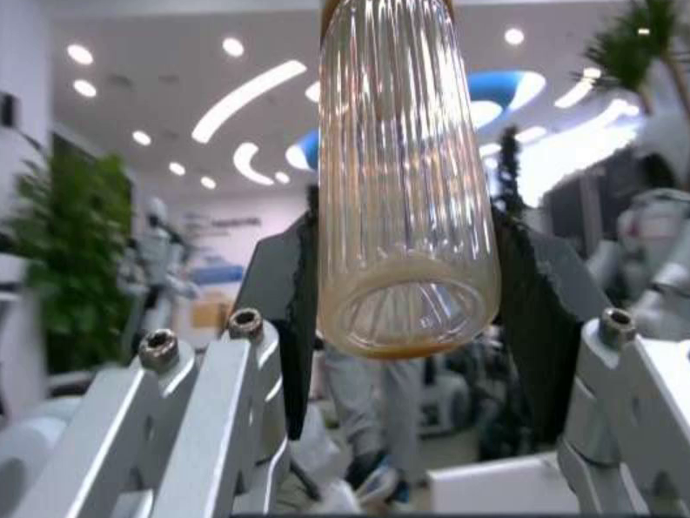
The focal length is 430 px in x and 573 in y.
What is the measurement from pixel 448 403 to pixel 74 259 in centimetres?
283.7

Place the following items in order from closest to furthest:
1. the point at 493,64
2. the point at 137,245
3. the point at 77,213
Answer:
the point at 77,213 < the point at 137,245 < the point at 493,64

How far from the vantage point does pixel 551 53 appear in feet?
16.066

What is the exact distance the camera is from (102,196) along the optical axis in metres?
3.533

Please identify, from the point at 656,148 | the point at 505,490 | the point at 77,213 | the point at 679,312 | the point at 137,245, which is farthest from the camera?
the point at 137,245

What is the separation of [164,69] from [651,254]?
4840mm

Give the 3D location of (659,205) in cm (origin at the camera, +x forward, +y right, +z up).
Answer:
(135.0, 105.2, 13.5)

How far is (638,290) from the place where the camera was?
4.626ft

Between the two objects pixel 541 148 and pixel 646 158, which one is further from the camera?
pixel 541 148

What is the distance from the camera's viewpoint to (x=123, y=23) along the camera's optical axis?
4.191m

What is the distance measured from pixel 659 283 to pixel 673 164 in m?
0.400

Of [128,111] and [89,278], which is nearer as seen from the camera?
[89,278]

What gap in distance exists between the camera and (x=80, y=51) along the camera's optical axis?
445.7 centimetres

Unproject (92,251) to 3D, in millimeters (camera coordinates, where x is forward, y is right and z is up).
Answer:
(3381, -1946, 48)

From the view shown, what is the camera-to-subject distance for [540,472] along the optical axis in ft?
2.250

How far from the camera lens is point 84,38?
14.126 ft

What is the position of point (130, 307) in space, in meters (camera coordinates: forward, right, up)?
(3.866, -1.887, -0.321)

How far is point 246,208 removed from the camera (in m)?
6.411

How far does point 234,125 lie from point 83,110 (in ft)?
5.527

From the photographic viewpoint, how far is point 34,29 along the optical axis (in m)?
3.783

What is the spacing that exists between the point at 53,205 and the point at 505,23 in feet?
14.491

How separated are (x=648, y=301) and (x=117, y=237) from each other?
370.8 centimetres

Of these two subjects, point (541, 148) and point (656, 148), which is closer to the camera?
point (656, 148)
